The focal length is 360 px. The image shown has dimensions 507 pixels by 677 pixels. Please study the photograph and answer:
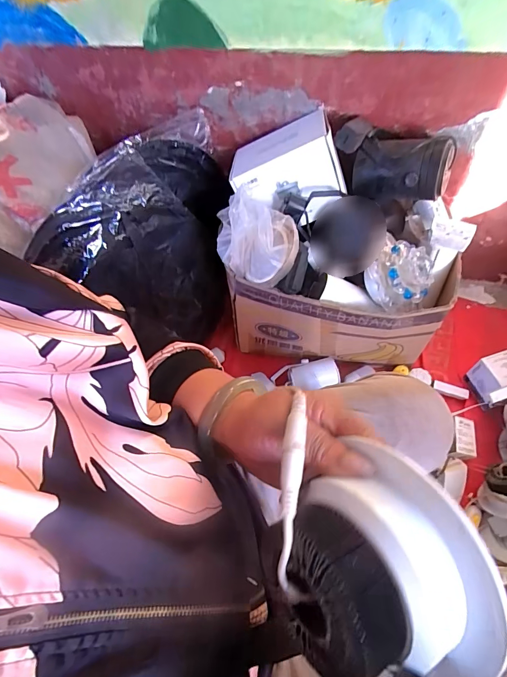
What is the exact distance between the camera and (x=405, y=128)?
0.733 metres

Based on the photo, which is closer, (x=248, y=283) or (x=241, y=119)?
(x=248, y=283)

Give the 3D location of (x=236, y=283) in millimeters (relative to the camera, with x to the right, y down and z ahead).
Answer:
(-36, -103, 755)

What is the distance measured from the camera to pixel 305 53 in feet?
2.190

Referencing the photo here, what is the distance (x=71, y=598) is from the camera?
157mm

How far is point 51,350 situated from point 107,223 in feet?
2.033

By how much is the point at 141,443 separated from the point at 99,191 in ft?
2.086

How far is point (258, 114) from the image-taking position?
79.3cm

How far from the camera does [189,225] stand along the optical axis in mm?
830

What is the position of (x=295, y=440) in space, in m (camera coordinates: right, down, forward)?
(0.022, 0.057, 0.189)

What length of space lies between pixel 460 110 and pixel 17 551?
865 mm

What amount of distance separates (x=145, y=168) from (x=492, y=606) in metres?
0.813

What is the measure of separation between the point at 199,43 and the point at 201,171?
0.698ft

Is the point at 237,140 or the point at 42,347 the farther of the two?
the point at 237,140

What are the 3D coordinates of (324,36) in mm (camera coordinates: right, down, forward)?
(116, -486, 649)

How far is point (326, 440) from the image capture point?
20.1 cm

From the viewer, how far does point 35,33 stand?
79.7 cm

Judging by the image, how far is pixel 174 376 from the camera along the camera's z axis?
12.43 inches

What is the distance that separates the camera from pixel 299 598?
17.5cm

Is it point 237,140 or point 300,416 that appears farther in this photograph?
point 237,140

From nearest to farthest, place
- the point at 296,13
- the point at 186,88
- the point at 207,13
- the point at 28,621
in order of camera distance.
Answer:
the point at 28,621 < the point at 296,13 < the point at 207,13 < the point at 186,88

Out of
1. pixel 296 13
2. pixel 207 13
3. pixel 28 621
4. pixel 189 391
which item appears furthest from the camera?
pixel 207 13

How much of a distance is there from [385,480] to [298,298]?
0.542m
